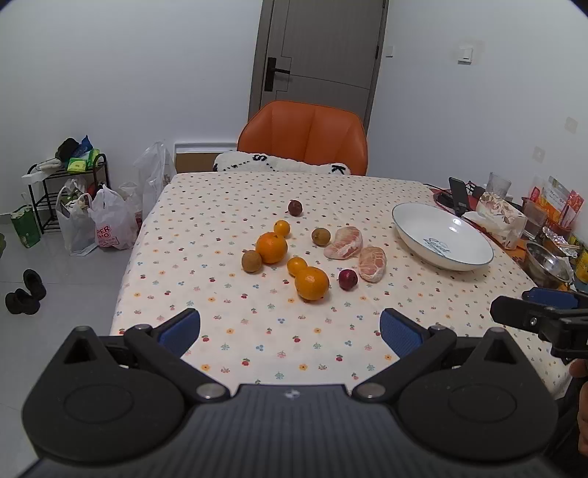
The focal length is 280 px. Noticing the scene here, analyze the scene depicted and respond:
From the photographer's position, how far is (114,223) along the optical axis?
1.277m

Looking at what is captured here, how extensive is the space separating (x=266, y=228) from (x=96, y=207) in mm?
1297

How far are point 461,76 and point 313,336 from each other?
4.588 ft

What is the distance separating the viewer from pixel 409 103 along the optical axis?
4.509 feet

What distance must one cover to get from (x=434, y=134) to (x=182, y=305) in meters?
1.451

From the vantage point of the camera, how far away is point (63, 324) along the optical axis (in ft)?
3.043

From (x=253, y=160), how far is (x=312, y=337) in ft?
2.440

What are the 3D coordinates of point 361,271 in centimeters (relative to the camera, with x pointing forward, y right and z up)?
(34.9, 9.0, -3.4)

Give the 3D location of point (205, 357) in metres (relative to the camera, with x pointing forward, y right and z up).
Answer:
(0.223, -0.077, -0.100)

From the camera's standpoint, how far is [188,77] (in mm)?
1381

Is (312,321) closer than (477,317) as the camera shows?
Yes

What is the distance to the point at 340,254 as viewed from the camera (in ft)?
1.222

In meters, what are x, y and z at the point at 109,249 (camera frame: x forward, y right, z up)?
(1.423, -1.128, -0.023)

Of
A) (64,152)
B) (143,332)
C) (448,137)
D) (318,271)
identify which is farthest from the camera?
(64,152)

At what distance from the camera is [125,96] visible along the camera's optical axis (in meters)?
1.310

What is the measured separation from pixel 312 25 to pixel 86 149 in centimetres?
167.3

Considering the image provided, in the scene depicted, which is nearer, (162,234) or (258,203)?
(162,234)

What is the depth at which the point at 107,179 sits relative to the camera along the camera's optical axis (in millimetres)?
1541

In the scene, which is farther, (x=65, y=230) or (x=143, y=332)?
(x=65, y=230)

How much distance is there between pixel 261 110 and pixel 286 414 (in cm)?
104.2

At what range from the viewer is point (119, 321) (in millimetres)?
232

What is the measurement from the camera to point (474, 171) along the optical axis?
1010mm

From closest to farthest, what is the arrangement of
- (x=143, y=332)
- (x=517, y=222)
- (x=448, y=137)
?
1. (x=143, y=332)
2. (x=517, y=222)
3. (x=448, y=137)
